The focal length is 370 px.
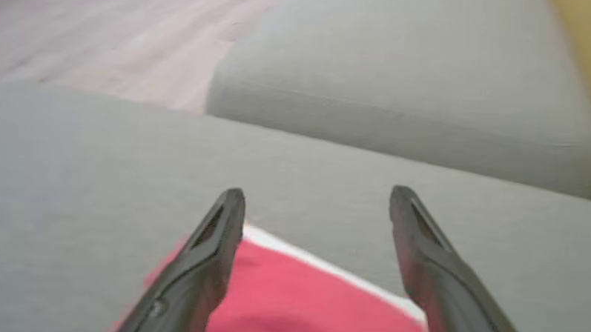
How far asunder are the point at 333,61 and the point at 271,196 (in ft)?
0.944

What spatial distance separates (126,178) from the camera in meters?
0.321

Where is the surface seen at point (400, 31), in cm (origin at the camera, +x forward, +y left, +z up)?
(56.4, -16.3, 21.0)

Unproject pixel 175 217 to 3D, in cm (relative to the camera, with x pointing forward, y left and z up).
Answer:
(28.7, 9.3, -4.0)

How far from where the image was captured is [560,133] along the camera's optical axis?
1.447 ft

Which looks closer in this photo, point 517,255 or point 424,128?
point 517,255

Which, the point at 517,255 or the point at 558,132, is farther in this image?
the point at 558,132

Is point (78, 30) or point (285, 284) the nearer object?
point (285, 284)

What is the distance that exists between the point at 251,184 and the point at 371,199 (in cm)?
10.3

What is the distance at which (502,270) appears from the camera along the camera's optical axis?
0.818 feet

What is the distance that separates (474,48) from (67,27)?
1.533 metres

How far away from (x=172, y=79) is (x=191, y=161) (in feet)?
3.053

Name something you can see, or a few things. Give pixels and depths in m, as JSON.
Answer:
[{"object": "red cloth", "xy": [294, 330], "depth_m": 0.164}]

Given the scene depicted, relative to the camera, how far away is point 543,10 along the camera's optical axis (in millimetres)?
680

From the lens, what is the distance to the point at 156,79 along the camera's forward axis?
1.179 m

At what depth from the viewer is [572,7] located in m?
0.733

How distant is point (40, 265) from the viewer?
25.7cm

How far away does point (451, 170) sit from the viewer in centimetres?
33.6
